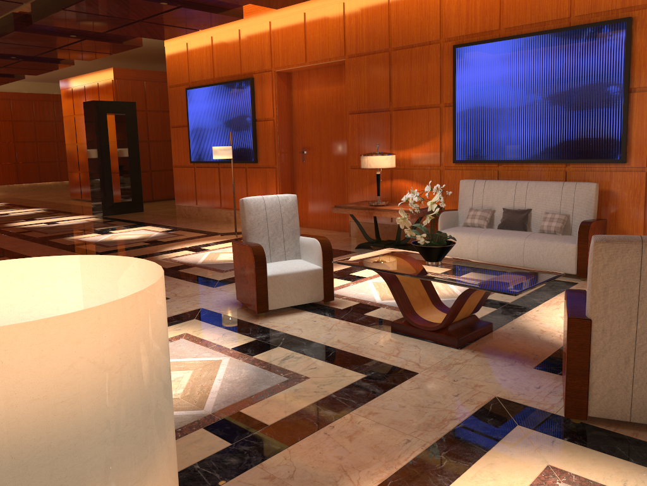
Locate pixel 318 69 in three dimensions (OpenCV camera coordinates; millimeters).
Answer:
(-87, -2444, 9059)

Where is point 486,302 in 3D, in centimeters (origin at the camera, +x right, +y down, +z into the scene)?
(144, 72, 492)

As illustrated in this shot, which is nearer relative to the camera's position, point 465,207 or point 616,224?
point 616,224

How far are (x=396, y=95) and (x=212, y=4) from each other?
2.84 meters

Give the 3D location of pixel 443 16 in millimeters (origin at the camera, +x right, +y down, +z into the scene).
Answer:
(1504, -2563, 7031)

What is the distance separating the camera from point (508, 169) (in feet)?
22.0

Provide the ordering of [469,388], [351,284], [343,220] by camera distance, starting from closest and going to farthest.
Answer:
[469,388], [351,284], [343,220]

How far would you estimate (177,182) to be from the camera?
38.0ft

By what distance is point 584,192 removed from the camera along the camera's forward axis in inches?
231

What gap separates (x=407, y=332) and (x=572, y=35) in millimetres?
3904

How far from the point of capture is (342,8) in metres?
8.11

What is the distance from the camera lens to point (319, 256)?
4904 mm

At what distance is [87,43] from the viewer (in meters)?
9.80

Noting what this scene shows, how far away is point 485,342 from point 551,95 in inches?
136

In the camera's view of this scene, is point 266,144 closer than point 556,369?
No

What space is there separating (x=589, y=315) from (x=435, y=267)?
1.57 meters

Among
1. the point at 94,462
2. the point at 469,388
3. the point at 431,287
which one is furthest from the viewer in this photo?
the point at 431,287

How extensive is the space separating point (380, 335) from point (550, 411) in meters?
1.46

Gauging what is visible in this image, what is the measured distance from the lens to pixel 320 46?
8.48 metres

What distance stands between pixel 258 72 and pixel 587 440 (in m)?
8.09

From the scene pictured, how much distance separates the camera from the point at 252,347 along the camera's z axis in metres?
3.99

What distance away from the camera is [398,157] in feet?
25.4
